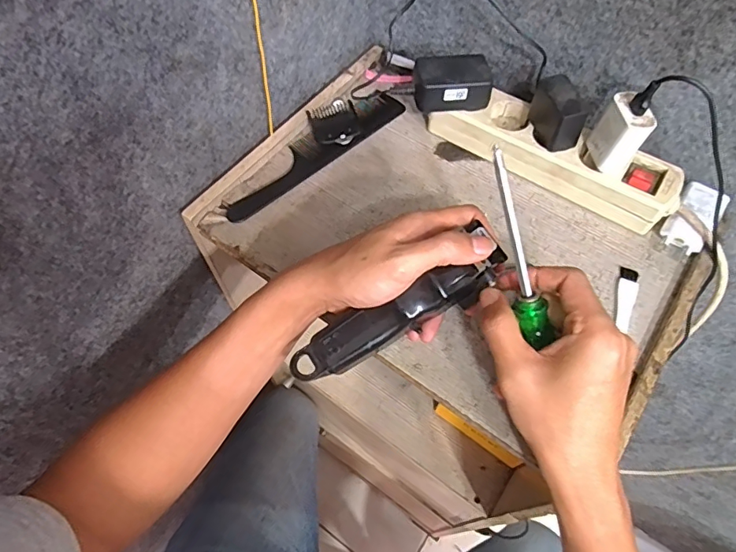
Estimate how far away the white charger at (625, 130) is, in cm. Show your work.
Opposite edges: (637, 93), (591, 162)
True size ≈ 6.9 cm
Apparent size = √((637 - 591)² + (162 - 93)²) = 83 px
Focal length ≈ 490 px
Distance from the camera = focal length × true size / apparent size = 490 × 6.9 / 83 = 40.7 cm
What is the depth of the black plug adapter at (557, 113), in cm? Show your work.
Opposite edges: (557, 74), (557, 151)
True size ≈ 6.9 cm
Apparent size = 151 - 74 = 77 px
Distance from the camera = focal length × true size / apparent size = 490 × 6.9 / 77 = 43.9 cm
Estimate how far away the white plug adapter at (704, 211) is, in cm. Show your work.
Opposite edges: (712, 188), (675, 246)
True size ≈ 6.0 cm
Apparent size = √((712 - 675)² + (246 - 188)²) = 69 px
Distance from the camera = focal length × true size / apparent size = 490 × 6.0 / 69 = 42.6 cm
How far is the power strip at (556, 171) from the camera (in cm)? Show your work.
Opposite edges: (435, 112), (672, 213)
True size ≈ 24.2 cm
Apparent size = √((672 - 435)² + (213 - 112)²) = 258 px
Distance from the camera = focal length × true size / apparent size = 490 × 24.2 / 258 = 46.0 cm
